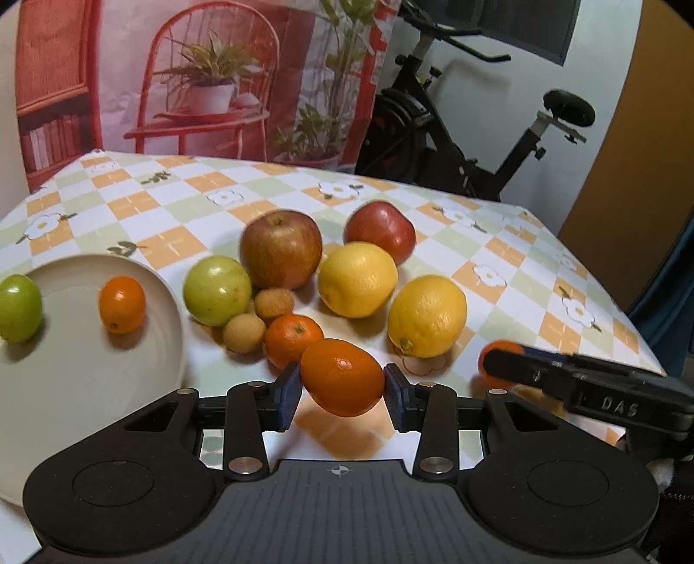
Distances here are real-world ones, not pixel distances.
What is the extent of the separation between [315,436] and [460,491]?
13.8 centimetres

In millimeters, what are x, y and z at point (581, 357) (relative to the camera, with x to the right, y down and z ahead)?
(177, 47, 186)

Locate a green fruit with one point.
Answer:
(19,308)

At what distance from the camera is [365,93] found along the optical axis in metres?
1.114

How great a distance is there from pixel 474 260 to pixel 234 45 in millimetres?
821

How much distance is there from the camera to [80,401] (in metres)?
0.143

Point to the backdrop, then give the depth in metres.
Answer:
(208, 73), 0.663 metres

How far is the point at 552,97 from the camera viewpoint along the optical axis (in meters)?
0.741

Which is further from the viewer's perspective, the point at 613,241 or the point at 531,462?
the point at 613,241

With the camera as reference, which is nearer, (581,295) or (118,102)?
(581,295)

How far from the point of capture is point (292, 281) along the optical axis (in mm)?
238

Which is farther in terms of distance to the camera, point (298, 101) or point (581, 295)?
point (298, 101)

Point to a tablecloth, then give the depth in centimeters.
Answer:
(174, 246), 27.5 centimeters

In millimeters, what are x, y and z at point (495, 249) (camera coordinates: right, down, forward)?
(208, -58, 400)

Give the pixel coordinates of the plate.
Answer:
[87,390]

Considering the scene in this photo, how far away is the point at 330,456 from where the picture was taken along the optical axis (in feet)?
0.548

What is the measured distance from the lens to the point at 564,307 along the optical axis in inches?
13.09

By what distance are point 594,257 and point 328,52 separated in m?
1.047

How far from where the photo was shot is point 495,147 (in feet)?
4.088

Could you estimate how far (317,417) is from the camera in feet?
0.608

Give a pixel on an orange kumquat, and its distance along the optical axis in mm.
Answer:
(121, 306), 171 mm
